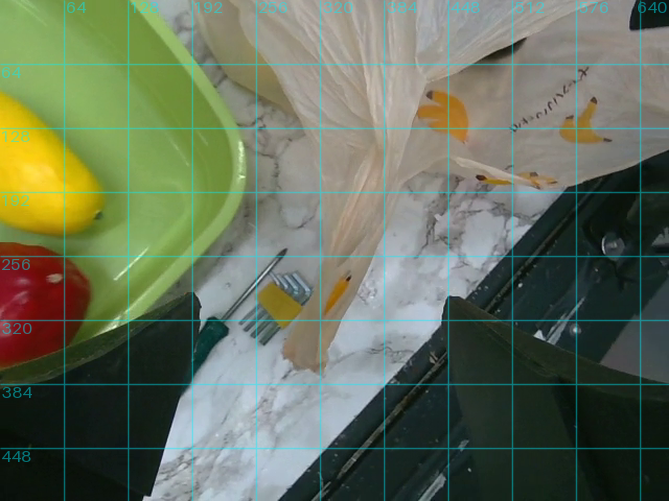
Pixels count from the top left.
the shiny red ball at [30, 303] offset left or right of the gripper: 15.5 cm to the left
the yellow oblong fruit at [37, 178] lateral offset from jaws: 16.5 cm to the left
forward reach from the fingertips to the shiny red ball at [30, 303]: 3.6 cm
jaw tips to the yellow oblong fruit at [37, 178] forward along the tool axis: 10.1 cm
